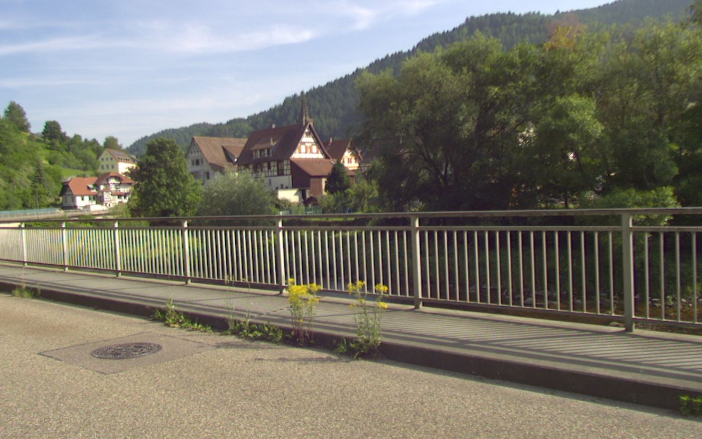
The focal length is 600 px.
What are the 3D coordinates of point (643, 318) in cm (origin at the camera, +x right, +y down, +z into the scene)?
(278, 92, 602)

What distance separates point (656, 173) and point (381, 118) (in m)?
20.5

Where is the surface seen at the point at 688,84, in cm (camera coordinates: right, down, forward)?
(1962, -767, 3695)

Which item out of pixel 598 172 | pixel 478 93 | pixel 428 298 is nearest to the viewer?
pixel 428 298

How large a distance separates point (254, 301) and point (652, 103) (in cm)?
3556

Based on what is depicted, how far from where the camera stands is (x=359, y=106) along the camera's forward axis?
52362 mm

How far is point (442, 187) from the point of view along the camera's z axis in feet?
169

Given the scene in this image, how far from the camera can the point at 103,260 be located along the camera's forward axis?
11950 mm

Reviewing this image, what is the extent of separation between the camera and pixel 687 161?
42.9 m

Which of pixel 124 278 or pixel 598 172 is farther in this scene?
pixel 598 172

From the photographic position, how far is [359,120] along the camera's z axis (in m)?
52.3

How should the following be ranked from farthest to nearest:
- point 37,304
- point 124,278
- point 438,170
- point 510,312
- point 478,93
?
1. point 438,170
2. point 478,93
3. point 124,278
4. point 37,304
5. point 510,312

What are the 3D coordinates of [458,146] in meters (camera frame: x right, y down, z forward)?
(7.68, -5.16, 44.26)

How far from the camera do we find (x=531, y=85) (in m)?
45.9

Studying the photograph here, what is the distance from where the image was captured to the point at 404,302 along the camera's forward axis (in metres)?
7.86

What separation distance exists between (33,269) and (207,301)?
8039mm

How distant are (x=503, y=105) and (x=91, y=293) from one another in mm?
41420

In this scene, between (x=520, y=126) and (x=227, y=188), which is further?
(x=227, y=188)

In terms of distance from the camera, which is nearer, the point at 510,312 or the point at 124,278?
the point at 510,312

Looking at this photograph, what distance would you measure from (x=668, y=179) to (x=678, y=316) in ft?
119

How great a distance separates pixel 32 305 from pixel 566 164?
40.7 meters

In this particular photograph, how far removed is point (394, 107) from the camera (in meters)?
46.4

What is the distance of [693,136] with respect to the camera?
42907 millimetres
